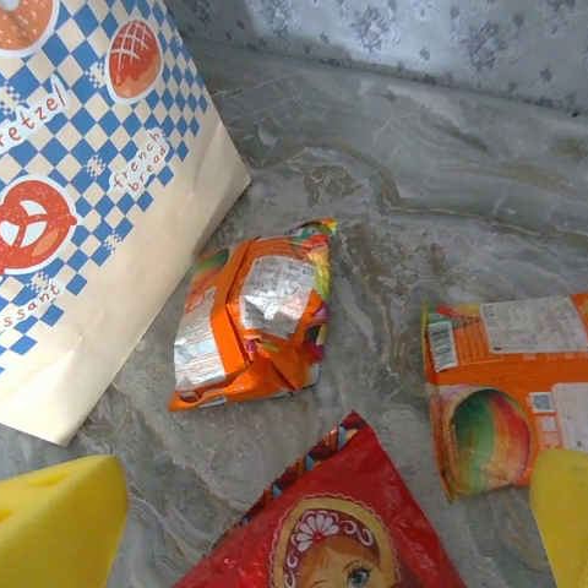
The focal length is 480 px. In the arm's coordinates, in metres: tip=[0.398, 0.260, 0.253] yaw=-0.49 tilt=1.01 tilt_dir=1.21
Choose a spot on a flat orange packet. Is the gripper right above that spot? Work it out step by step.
Flat orange packet: at (567, 392)
Spot straight below the gripper: (401, 544)
Gap right in the picture: about 0.104 m
Gap up in the picture: about 0.076 m
Picture right, in the arm's axes = (cos(yaw), sin(yaw)) = (cos(-0.49), sin(-0.49)) = (0.882, -0.471)
Picture up, in the arm's axes = (-sin(yaw), cos(yaw)) = (0.471, 0.882)
Move = gap right * picture right + gap up * picture up = 0.104 * (0.882, -0.471) + 0.076 * (0.471, 0.882) = (0.128, 0.018) m
Goal = tip + move = (0.398, 0.260) + (0.128, 0.018) = (0.526, 0.278) m
Distance to move = sqrt(0.128^2 + 0.018^2) = 0.129 m
Lined up (within 0.02 m)? 0.129 >= 0.02, so no
